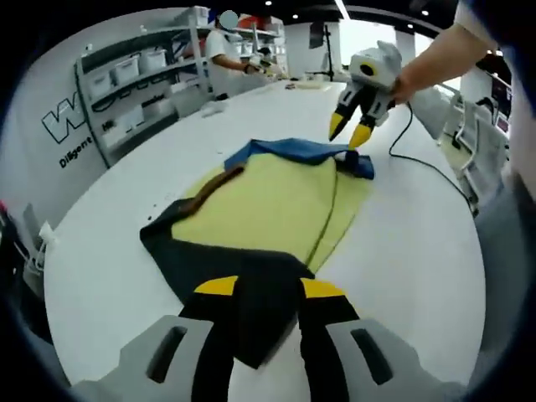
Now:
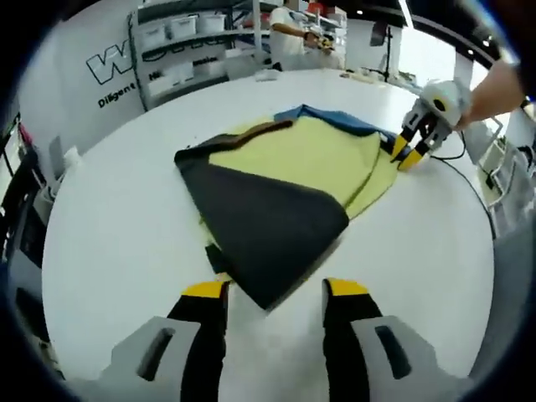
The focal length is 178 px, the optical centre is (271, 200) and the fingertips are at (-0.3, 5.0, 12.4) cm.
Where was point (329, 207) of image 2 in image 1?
[290, 267]
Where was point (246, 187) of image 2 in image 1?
[211, 261]
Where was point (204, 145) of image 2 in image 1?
[163, 217]
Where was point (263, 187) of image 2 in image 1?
[226, 258]
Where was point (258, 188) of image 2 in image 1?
[222, 261]
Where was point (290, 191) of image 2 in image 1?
[251, 259]
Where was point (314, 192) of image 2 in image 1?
[276, 256]
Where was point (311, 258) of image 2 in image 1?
[289, 316]
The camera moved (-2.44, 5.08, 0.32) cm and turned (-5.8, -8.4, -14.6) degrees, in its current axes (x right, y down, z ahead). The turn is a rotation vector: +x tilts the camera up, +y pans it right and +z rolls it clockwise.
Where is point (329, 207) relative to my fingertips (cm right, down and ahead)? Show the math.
Same point in image 1: (290, 267)
Lens distortion: too large to triangulate
Estimated depth ≈ 16.0 cm
Right of the camera ≈ 5.4 cm
Down from the camera ≈ 0.6 cm
From the fingertips = (right, down, depth) − fingertips = (5.4, 0.6, 16.0) − (-0.3, 5.0, 12.4) = (5.7, -4.4, 3.6) cm
Between the fingers? no
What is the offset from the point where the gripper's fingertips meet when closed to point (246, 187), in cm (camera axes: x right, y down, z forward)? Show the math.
Same point in image 1: (211, 261)
Lens distortion: too large to triangulate
Estimated depth ≈ 19.4 cm
Right of the camera = (x − centre x) × depth ÷ focal length = (246 − 271) × 19.4 ÷ 178 = -2.7 cm
Down from the camera = (y − centre y) × depth ÷ focal length = (187 − 200) × 19.4 ÷ 178 = -1.4 cm
From the fingertips = (right, down, depth) − fingertips = (-2.7, -1.4, 19.4) − (-0.3, 5.0, 12.4) = (-2.4, -6.4, 7.0) cm
Between the fingers? no
